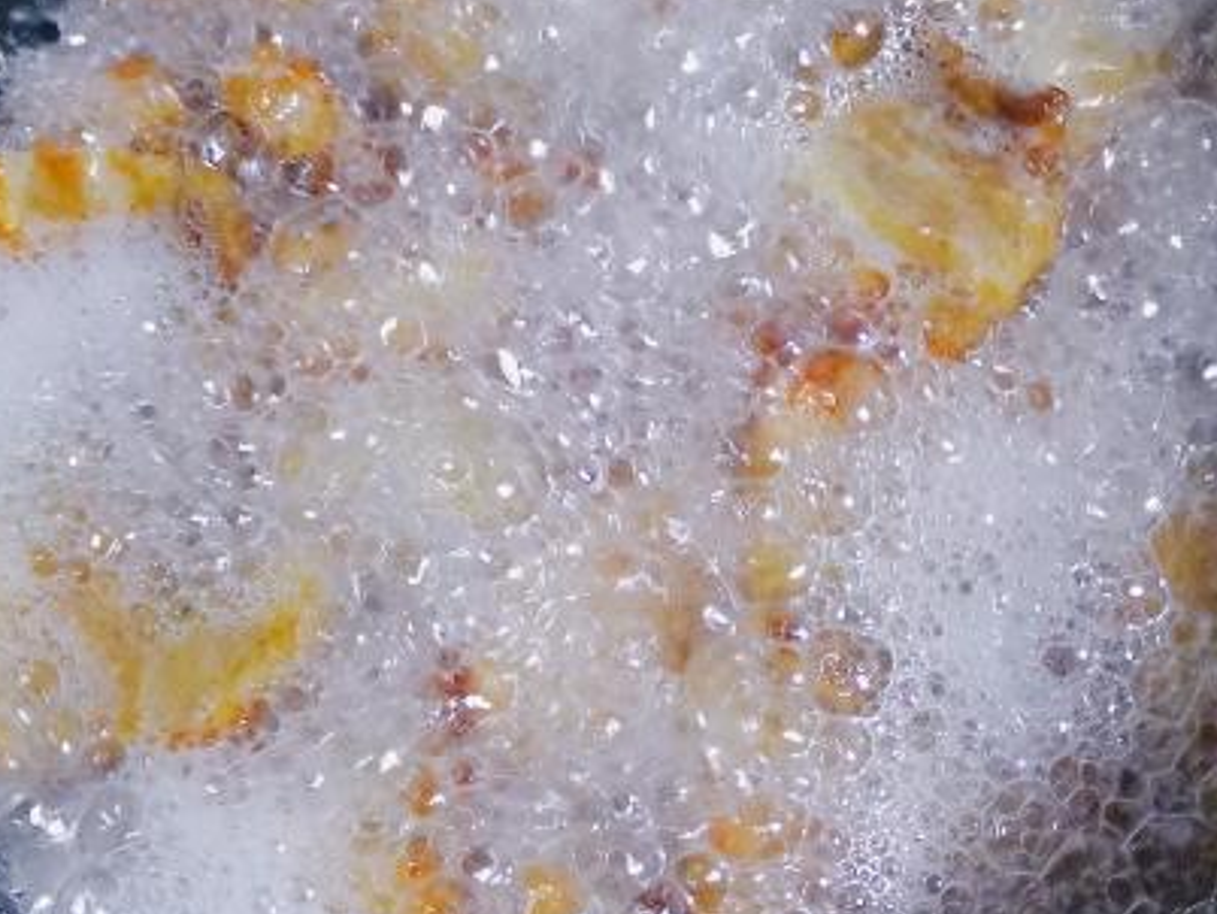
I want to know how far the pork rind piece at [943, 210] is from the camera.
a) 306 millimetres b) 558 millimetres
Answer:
a) 306 millimetres
